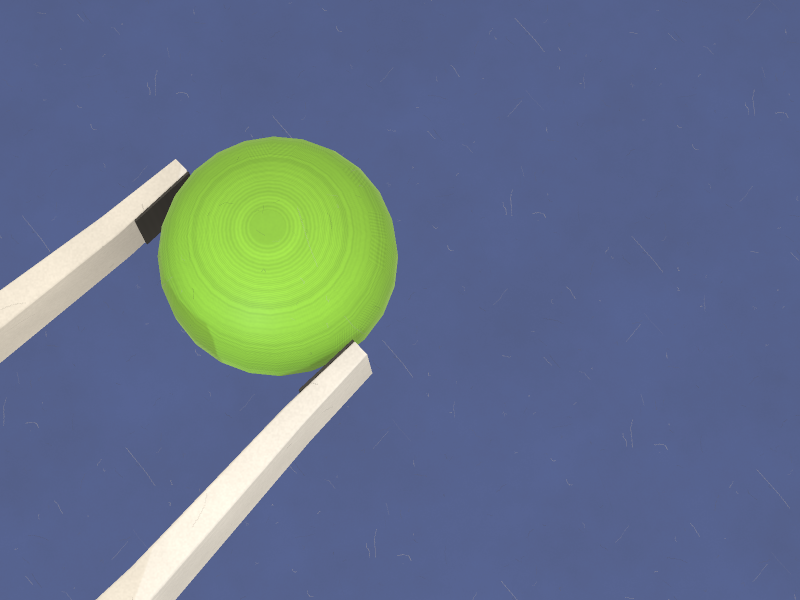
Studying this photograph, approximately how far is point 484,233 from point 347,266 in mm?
975

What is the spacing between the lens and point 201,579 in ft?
5.498

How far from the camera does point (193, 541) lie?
78.9 cm

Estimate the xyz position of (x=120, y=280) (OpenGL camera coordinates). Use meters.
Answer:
(-0.162, 0.011, -1.749)

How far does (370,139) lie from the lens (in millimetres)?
1786

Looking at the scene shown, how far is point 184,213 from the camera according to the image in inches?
31.37

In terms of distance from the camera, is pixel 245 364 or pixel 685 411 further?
pixel 685 411

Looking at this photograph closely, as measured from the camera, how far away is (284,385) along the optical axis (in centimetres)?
172.3

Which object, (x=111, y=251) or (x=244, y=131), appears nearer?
(x=111, y=251)

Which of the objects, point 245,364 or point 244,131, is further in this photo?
point 244,131

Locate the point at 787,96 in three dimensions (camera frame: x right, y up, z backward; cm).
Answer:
(23.0, 12.1, -179.8)

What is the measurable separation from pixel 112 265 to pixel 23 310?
0.108 feet

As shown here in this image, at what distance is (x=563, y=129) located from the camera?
1.789 m

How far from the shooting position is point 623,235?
5.778ft

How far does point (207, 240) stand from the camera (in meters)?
0.789

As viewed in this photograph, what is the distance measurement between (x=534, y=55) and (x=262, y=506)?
1.072ft

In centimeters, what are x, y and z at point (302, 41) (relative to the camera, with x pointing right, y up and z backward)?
(-5.8, 15.5, -181.3)

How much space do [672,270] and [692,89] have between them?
0.119 m

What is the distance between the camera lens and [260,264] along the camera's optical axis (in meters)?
0.784

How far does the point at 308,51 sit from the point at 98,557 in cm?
33.8

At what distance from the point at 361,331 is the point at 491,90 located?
100.8 centimetres
